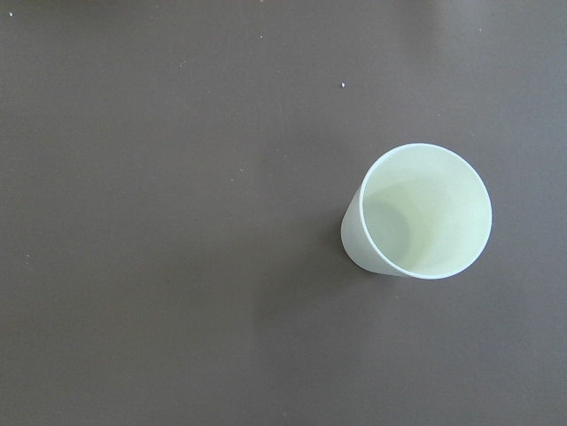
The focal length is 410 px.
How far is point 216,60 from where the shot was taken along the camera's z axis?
0.325 metres

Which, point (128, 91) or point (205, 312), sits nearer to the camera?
point (205, 312)

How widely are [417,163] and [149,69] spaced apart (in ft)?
0.696

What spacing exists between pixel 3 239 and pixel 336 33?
294mm

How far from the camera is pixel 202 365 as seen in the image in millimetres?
273

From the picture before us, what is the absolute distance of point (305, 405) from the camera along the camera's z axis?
0.275 meters

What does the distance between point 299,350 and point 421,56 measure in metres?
0.257

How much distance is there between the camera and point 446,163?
244 mm

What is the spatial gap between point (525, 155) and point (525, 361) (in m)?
0.161

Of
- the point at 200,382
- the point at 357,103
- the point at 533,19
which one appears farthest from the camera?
the point at 533,19

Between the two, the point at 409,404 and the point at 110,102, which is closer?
the point at 409,404

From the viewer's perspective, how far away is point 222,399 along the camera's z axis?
0.270m

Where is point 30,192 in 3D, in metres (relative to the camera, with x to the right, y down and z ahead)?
(-0.176, -0.016, 0.286)

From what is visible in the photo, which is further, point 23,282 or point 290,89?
point 290,89

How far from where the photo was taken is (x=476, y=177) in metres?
0.235

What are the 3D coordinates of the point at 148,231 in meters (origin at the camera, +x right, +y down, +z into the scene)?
(-0.095, 0.011, 0.289)

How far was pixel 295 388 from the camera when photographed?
0.277 meters

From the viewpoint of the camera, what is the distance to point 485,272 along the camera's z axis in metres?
0.310

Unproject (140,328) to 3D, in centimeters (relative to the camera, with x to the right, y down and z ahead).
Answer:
(-9.5, 7.5, 27.4)

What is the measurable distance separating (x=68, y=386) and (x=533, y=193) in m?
0.367

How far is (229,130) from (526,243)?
0.246 meters

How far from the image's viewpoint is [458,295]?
0.996ft

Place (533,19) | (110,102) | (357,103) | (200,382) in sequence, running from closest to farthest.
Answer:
(200,382) → (110,102) → (357,103) → (533,19)
